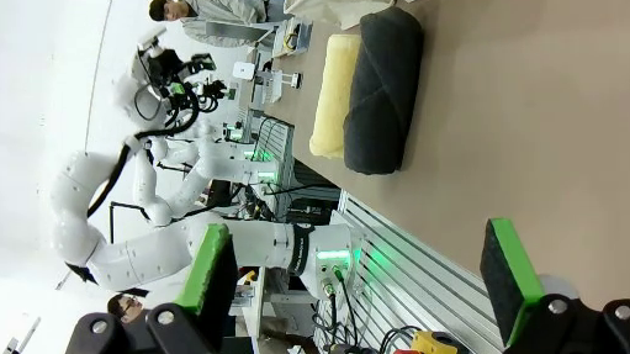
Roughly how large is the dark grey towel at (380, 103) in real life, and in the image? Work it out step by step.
True size ~ 21.7 cm
Edges: (370, 173), (396, 7)
Size in the image = sqrt((396 - 370)**2 + (173 - 7)**2) = 168 px
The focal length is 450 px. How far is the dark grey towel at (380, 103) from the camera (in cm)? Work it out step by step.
Depth = focal length * true size / size in the image = 450 * 21.7 / 168 = 58.1 cm
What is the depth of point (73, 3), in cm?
434.3
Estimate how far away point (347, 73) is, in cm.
74.5
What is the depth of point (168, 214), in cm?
188.3
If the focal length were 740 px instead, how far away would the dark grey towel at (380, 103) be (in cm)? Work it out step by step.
Depth = focal length * true size / size in the image = 740 * 21.7 / 168 = 95.6 cm
